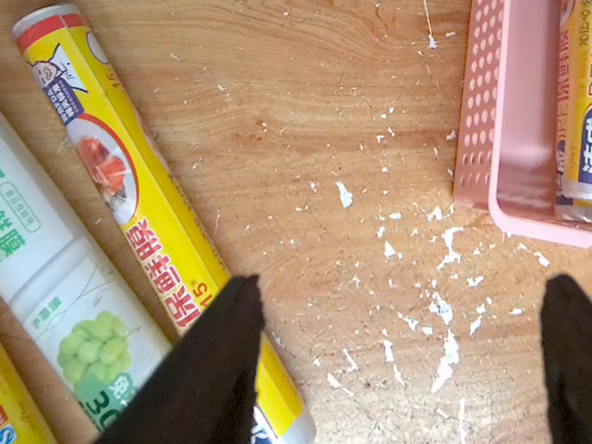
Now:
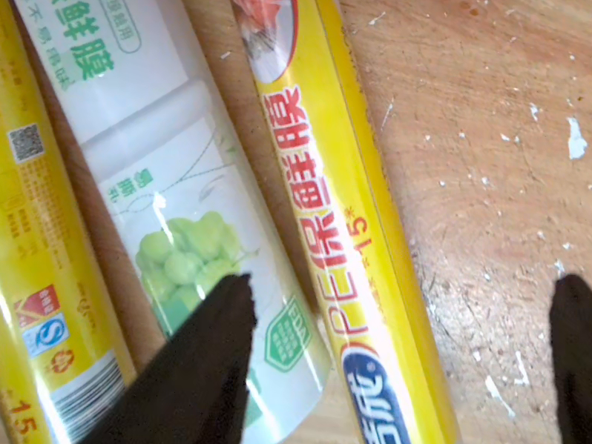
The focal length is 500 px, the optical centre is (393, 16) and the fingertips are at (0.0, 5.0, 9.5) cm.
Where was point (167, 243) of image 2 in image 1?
[77, 339]
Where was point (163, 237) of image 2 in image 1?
[74, 336]
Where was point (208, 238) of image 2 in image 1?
[103, 327]
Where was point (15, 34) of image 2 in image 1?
out of view
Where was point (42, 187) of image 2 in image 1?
out of view
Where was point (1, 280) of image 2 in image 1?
out of view
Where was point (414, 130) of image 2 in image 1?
[238, 225]
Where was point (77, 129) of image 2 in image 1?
[4, 292]
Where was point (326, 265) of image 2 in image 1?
[185, 322]
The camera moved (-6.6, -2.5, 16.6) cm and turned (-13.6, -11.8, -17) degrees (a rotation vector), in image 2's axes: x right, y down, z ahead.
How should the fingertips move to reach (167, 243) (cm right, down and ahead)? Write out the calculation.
Same point in image 1: (77, 339)
Lens distortion: small, but non-square pixels can throw off triangulation
Depth by eye ≈ 16.5 cm
Right of the camera ≈ -7.5 cm
Down from the camera ≈ 7.1 cm
Offset = (right, down, depth) − fingertips = (-7.5, 7.1, 16.5) − (0.0, 5.0, 9.5) = (-7.5, 2.1, 7.0) cm
Between the fingers? no
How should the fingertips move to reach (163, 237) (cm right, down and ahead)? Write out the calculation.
Same point in image 1: (74, 336)
Lens distortion: small, but non-square pixels can throw off triangulation
Depth by eye ≈ 16.5 cm
Right of the camera ≈ -7.6 cm
Down from the camera ≈ 6.9 cm
Offset = (right, down, depth) − fingertips = (-7.6, 6.9, 16.5) − (0.0, 5.0, 9.5) = (-7.6, 1.9, 7.0) cm
Between the fingers? no
